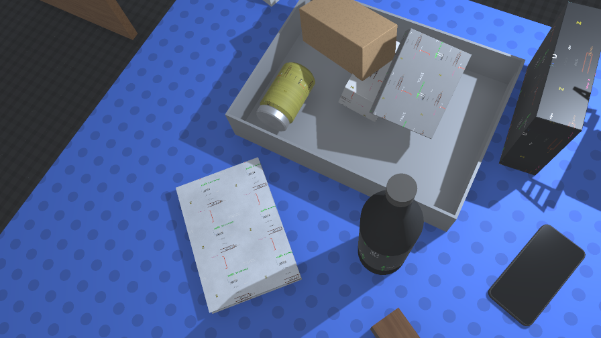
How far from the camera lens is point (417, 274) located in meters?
0.715

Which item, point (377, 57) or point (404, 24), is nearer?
point (377, 57)

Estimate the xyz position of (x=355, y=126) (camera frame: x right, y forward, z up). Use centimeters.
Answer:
(9.7, 81.7, 7.5)

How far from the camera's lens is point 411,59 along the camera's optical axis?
70.0cm

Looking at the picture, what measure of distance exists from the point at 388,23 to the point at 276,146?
26.7 cm

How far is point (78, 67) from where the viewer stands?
75.91 inches

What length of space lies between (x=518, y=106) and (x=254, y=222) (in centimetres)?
48.0

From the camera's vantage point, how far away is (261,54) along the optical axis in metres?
0.897

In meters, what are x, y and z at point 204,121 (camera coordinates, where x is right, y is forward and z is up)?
(-0.177, 0.854, 0.089)

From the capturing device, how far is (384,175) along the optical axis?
2.551 feet

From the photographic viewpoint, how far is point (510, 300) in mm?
681

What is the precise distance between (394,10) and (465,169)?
0.352 m

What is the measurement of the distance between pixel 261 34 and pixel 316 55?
0.122m

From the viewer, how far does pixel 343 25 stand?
29.11 inches

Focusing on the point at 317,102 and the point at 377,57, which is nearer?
the point at 377,57

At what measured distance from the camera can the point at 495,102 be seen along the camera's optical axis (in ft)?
2.649

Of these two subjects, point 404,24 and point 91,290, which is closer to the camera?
point 91,290
